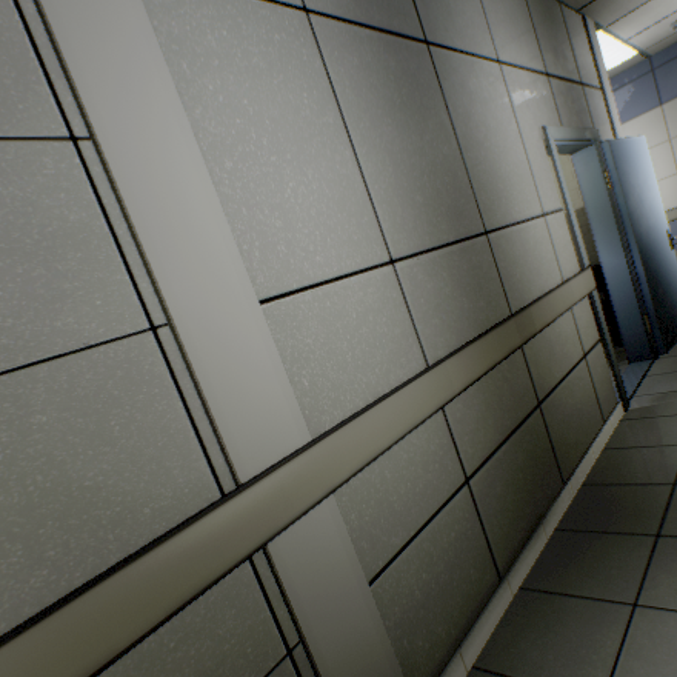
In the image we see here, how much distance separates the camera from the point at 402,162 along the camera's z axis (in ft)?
7.53

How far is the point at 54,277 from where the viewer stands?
1127 millimetres

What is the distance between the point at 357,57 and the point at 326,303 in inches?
45.8

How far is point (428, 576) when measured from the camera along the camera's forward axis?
181cm

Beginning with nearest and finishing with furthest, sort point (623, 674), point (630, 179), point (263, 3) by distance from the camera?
point (623, 674) < point (263, 3) < point (630, 179)

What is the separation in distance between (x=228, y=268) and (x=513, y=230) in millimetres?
2112

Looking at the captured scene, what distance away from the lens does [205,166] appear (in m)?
1.47

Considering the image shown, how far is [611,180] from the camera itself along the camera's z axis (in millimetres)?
4658

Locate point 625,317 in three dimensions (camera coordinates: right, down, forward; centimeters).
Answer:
(272, -18, 478)

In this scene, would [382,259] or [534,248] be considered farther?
[534,248]

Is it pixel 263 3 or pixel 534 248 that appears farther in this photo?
pixel 534 248

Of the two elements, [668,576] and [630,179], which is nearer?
[668,576]

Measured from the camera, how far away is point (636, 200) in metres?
4.82

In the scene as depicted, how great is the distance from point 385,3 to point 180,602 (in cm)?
264

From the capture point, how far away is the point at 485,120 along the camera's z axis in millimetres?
3035

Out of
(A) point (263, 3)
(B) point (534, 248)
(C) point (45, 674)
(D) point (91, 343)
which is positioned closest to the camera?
(C) point (45, 674)

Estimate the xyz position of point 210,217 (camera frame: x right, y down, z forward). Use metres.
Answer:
(-0.37, -0.34, 1.44)

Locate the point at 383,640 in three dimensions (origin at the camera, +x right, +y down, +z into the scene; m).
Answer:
(0.15, 1.00, 1.54)

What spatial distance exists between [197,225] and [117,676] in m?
1.13

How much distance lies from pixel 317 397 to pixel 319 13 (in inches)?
60.8

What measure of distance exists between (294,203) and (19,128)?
32.3 inches

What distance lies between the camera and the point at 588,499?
2.75 metres

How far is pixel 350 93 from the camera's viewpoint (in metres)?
2.12
